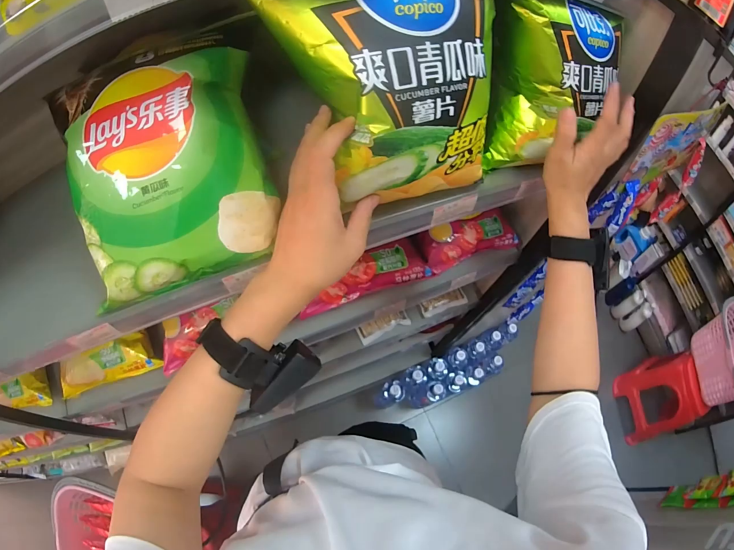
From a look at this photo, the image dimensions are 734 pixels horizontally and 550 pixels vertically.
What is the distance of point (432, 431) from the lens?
1.28 m

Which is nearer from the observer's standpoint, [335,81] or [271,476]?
[335,81]

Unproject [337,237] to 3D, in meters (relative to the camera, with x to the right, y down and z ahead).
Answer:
(-0.021, -0.027, 0.254)

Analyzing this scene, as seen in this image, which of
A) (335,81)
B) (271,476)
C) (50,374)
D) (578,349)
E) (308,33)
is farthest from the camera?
(50,374)

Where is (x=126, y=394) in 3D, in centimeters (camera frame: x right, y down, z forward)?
(-39.8, 19.9, 46.5)

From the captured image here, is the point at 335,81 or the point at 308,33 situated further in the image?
the point at 335,81

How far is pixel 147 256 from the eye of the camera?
23.3 centimetres

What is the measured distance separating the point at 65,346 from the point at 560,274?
50.4 centimetres

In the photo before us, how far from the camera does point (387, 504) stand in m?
0.23

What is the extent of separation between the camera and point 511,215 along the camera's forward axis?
623 millimetres

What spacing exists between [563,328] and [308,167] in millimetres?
278

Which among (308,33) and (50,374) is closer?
(308,33)

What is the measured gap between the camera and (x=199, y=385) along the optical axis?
22.8 centimetres

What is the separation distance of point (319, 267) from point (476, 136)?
170mm

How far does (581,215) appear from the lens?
0.32 m

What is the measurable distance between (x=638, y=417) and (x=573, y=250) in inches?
59.78

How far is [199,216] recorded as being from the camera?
25.5 centimetres

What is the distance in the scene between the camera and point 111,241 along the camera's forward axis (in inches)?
8.93

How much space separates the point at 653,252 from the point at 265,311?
2.04m

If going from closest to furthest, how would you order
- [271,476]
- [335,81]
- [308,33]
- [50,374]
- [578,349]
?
1. [308,33]
2. [335,81]
3. [578,349]
4. [271,476]
5. [50,374]

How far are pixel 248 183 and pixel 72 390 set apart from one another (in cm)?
49.2

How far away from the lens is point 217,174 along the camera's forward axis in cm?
24.9

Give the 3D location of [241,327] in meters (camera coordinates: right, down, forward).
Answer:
(-0.090, 0.038, 0.241)
